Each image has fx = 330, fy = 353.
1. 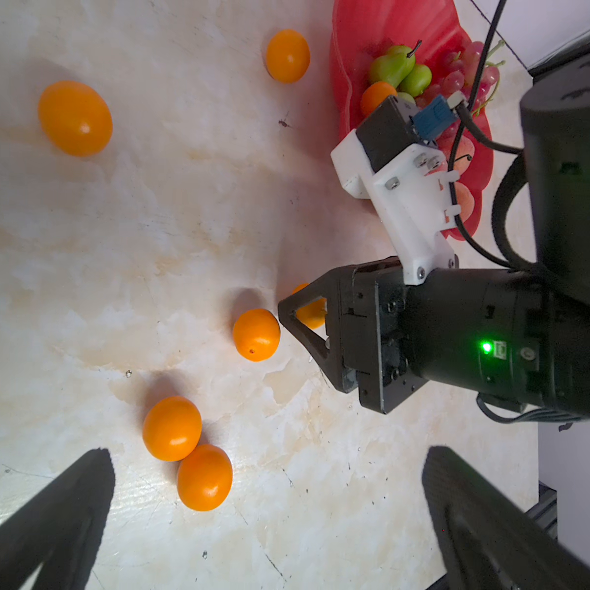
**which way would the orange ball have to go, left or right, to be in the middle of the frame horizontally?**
Right

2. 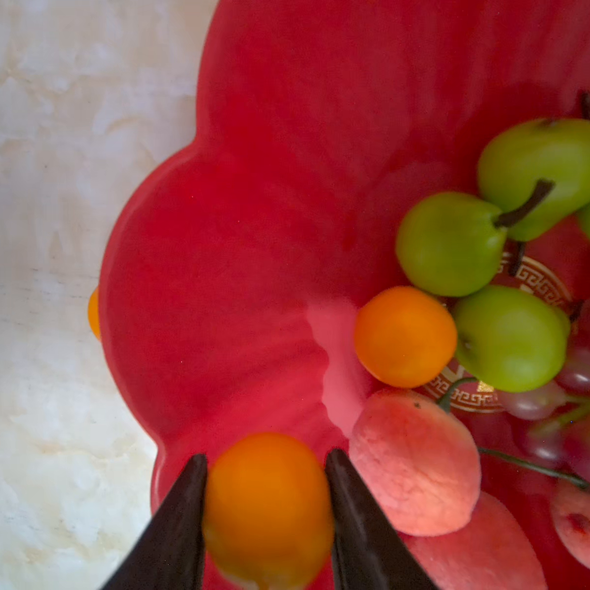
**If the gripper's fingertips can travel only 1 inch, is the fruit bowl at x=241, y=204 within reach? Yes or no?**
No

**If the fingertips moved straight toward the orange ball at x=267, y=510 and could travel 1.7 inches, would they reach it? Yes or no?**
Yes

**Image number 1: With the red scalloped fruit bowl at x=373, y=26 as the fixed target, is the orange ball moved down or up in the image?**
Up

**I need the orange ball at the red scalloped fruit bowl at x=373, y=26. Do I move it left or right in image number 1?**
Right

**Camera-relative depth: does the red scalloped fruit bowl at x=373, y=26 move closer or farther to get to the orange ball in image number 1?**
Closer

